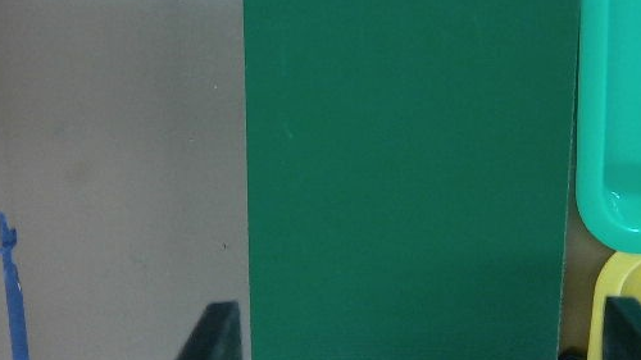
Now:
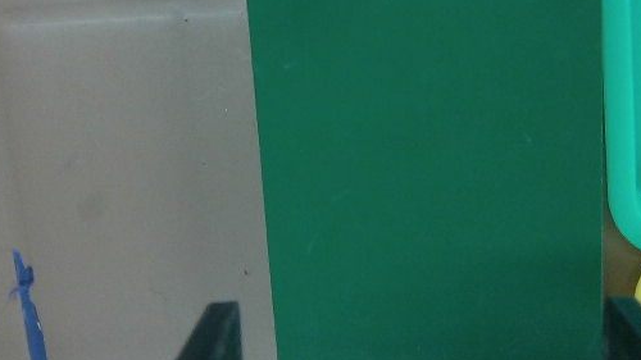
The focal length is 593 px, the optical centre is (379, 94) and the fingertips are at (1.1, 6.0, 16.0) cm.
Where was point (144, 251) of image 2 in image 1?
[127, 220]
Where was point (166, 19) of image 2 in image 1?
out of view
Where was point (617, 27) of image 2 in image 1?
[594, 30]
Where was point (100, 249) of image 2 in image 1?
[84, 215]
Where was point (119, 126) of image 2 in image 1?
[110, 96]
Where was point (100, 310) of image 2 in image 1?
[80, 276]
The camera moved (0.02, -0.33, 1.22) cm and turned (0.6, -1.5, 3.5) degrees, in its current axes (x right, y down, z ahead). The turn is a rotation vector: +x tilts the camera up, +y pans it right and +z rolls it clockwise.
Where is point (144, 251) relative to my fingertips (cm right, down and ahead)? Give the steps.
Match in image 1: (127, 220)
Lens distortion: small
With the camera's turn undone = (127, 220) rotated by (-0.6, 1.5, -3.5) degrees = (153, 240)
Shift in y = 240 - 251 = -11 px
Pixels from centre = 240 - 94 = 146 px
Depth = (focal length * move down - pixels from centre * move ahead) / shift = (593 * (-0.33) - 146 * 1.22) / (-11) = (-195.69 - 178.12) / (-11) = -373.81 / (-11) = 34.0 cm
Right of the camera = (x - centre x) * depth / focal length = (144 - 379) * 34.0 / 593 = -13.5 cm
Down from the camera = (y - centre y) * depth / focal length = (251 - 94) * 34.0 / 593 = 9.0 cm
Offset = (right, down, depth) - fingertips = (-13.5, 9.0, 34.0) - (1.1, 6.0, 16.0) = (-14.6, 3.0, 18.0) cm
Is that point where the fingertips would close? no
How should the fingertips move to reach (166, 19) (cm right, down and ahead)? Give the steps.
Match in image 1: out of view, so can't triangulate
Depth by eye ~ 32.0 cm
Right of the camera = (x - centre x) * depth / focal length = (166 - 379) * 32.0 / 593 = -11.5 cm
Down from the camera = (y - centre y) * depth / focal length = (19 - 94) * 32.0 / 593 = -4.0 cm
Offset = (right, down, depth) - fingertips = (-11.5, -4.0, 32.0) - (1.1, 6.0, 16.0) = (-12.6, -10.0, 16.0) cm
Is that point where the fingertips would close? no
